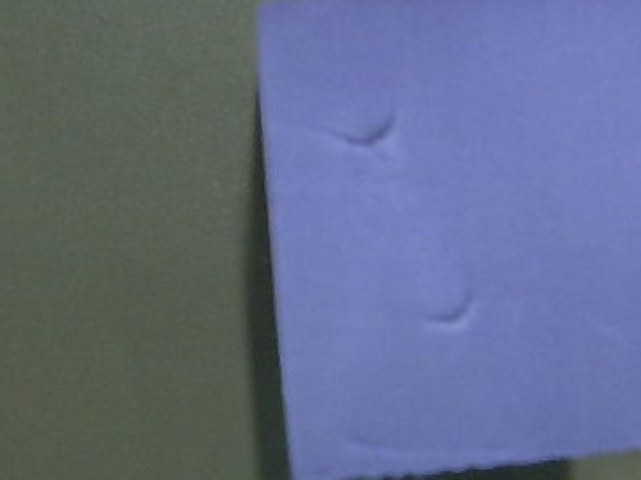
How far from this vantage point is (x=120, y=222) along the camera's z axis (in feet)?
0.516

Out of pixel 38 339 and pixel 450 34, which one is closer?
pixel 450 34

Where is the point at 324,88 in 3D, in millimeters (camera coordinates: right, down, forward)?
(0, -18, 100)

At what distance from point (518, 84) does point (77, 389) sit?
10.3cm

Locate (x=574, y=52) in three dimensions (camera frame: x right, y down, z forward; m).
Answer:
(0.032, -0.024, 0.102)

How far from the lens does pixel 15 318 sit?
0.516 feet

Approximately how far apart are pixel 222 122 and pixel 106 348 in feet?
0.159

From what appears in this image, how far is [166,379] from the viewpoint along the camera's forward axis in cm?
16.0

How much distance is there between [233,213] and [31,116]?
0.041 m

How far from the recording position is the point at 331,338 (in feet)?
0.333

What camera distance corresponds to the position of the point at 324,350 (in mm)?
101

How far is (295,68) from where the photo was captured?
0.099 meters

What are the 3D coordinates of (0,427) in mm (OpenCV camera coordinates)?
(-60, 35, 159)

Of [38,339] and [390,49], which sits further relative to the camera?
[38,339]

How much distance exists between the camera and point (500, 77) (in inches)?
3.99

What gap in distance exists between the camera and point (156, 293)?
159mm

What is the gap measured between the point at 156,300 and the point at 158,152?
0.093ft

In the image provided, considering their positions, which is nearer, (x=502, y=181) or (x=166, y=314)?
(x=502, y=181)

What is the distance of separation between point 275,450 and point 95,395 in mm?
36

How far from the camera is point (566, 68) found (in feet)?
0.335

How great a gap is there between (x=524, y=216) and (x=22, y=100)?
9.9 cm
